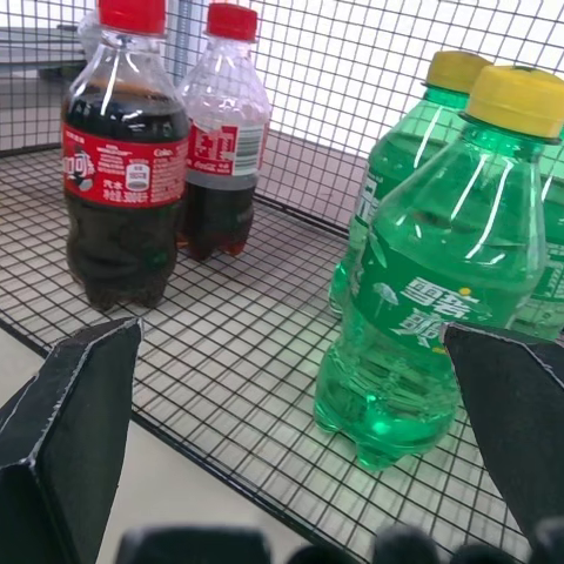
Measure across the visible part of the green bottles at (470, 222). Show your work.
Real size ≈ 15.2 cm
Opposite edges: (342, 432), (559, 79)
Size in the image = √((559 - 342)² + (432 - 79)²) = 414 px
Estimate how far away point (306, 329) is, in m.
0.300
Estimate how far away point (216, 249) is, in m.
0.335
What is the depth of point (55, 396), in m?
0.066
